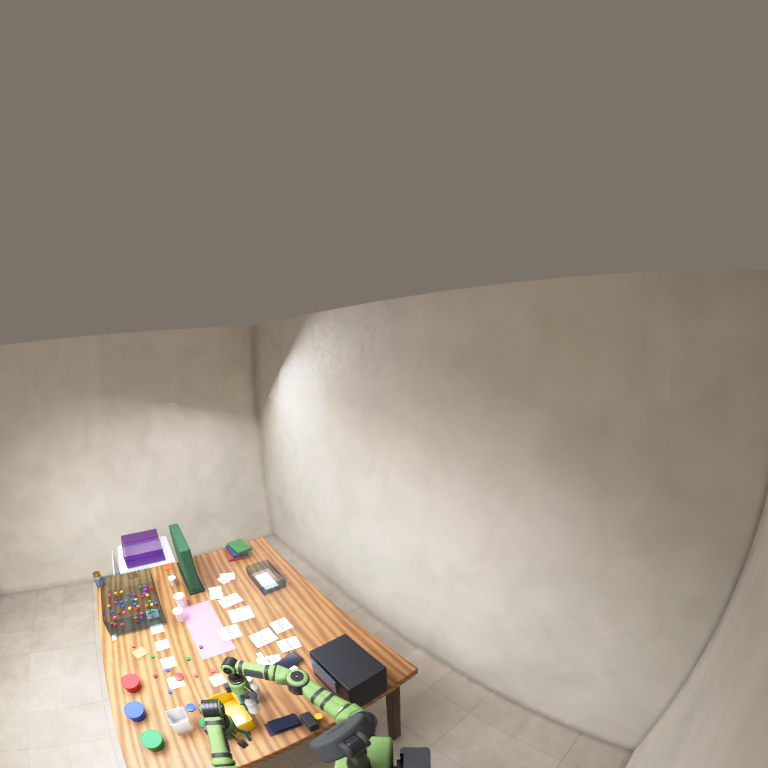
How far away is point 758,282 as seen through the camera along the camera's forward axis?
2.478 feet

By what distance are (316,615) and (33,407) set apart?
10.697 feet

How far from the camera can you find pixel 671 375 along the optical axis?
1077mm

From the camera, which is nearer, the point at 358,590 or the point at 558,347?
the point at 558,347

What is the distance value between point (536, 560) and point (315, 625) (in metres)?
1.300

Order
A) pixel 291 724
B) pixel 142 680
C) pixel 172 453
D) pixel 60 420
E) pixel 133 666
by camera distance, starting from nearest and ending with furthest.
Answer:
pixel 291 724 → pixel 142 680 → pixel 133 666 → pixel 60 420 → pixel 172 453

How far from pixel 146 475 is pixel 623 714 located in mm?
4481

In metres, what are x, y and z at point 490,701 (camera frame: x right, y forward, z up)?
(0.714, 1.705, -2.128)

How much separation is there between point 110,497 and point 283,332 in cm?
257.6

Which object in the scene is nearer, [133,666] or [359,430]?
[133,666]

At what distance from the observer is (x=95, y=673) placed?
5.010 ft

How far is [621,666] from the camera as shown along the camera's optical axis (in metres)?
1.169

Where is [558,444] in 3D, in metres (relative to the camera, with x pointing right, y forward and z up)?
(0.779, 1.481, -0.270)

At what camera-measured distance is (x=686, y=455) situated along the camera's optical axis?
1.040m

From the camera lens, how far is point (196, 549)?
140.55 inches

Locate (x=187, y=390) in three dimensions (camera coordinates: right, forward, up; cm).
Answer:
(-210.1, 350.1, -7.0)

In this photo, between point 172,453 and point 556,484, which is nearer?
point 556,484

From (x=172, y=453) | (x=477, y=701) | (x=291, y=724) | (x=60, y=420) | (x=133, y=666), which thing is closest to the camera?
(x=291, y=724)

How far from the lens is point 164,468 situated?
3.345 m

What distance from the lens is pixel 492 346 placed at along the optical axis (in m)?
1.702

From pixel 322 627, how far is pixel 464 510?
1085mm

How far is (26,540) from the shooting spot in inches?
86.81

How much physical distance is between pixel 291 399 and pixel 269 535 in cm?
203.7
